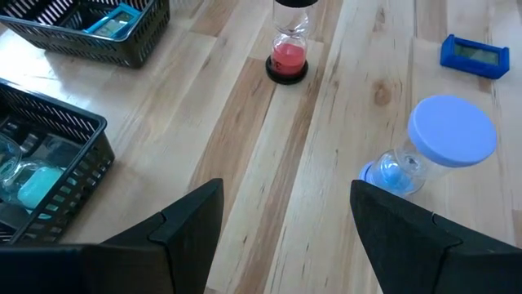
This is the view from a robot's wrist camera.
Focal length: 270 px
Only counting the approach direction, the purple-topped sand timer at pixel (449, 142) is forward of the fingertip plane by 1.5 in.
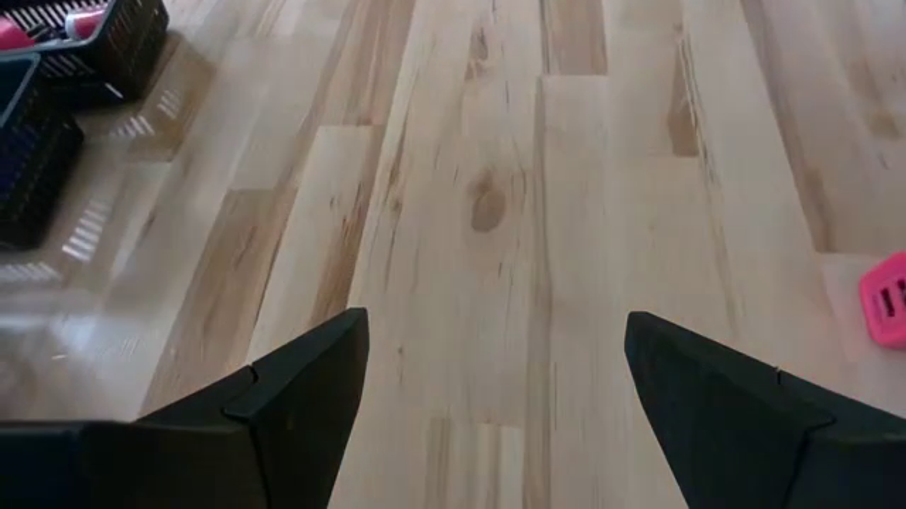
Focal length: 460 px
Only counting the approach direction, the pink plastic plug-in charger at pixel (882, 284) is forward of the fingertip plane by 3.1 in.
